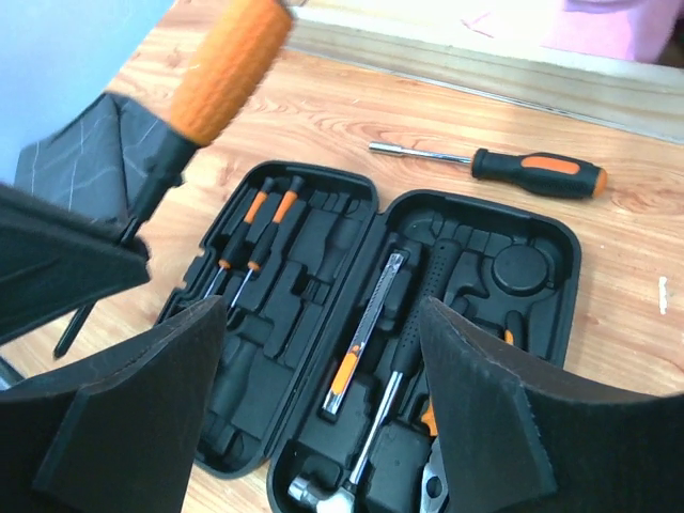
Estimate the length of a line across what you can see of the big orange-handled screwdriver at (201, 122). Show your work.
Physical size ≈ 2.1 cm
Edge pixels: (172, 102), (218, 134)
Size in the image = √((218 − 172)² + (134 − 102)²) = 56 px
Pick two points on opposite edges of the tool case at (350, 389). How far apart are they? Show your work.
Physical size ≈ 20.9 cm
Edge pixels: (329, 490), (389, 205)
Size in the image = √((389 − 329)² + (490 − 205)²) = 291 px
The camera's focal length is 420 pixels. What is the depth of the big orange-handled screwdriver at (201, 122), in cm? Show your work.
Depth = focal length × physical size ÷ size in the image = 420 × 2.1 ÷ 56 = 15.8 cm
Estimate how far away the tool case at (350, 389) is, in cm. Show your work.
Depth = focal length × physical size ÷ size in the image = 420 × 20.9 ÷ 291 = 30.2 cm
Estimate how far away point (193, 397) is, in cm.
11.9
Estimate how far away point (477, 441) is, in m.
0.092
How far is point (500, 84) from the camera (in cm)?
36.7
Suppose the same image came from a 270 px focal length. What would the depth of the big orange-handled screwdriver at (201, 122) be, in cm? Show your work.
Depth = focal length × physical size ÷ size in the image = 270 × 2.1 ÷ 56 = 10.1 cm
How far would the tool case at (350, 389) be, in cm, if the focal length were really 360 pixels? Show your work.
Depth = focal length × physical size ÷ size in the image = 360 × 20.9 ÷ 291 = 25.9 cm
